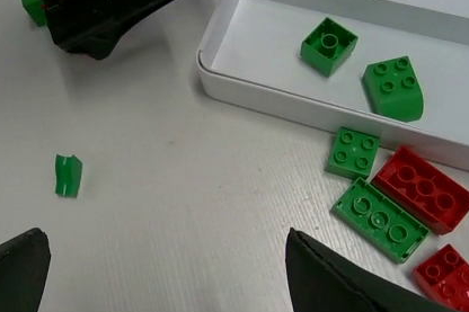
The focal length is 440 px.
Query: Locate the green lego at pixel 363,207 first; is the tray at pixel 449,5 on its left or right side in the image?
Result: right
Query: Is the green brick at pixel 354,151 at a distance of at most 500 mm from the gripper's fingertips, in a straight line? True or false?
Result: true
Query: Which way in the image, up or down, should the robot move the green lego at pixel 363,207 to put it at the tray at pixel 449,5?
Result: up
